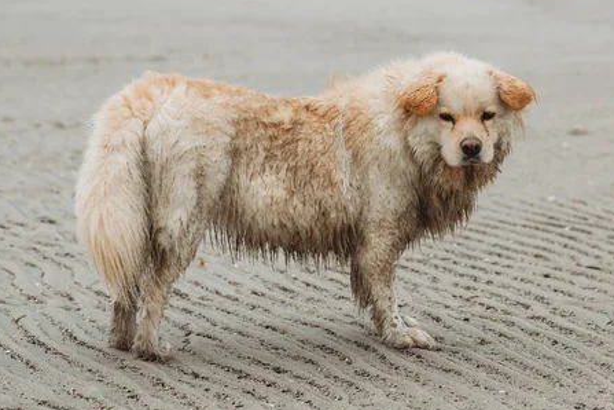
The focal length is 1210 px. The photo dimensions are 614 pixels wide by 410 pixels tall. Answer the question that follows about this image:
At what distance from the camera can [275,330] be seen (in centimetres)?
717

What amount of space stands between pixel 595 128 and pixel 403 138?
6816 mm

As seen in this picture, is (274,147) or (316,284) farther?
(316,284)

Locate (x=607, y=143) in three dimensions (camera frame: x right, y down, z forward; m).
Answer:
(3.08, -0.63, 12.29)

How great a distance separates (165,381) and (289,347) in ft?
2.94

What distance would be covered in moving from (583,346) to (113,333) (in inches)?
104

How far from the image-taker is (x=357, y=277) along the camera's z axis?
6966 mm

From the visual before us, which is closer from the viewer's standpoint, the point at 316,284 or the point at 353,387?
the point at 353,387

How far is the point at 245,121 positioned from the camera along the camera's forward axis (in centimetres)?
667

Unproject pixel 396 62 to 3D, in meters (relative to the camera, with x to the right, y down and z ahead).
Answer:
(0.53, -0.84, 7.11)

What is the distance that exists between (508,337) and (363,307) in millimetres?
873

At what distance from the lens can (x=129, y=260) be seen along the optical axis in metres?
6.31

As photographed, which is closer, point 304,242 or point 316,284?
point 304,242

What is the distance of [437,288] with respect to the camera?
801cm

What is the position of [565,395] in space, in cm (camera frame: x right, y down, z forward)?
(131, 97, 611)

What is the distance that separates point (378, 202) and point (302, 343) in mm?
924

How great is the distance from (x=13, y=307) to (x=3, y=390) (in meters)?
1.45

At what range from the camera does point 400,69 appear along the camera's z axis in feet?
22.8

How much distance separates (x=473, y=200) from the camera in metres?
6.97

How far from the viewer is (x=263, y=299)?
7.76 m

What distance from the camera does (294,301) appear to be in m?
7.72
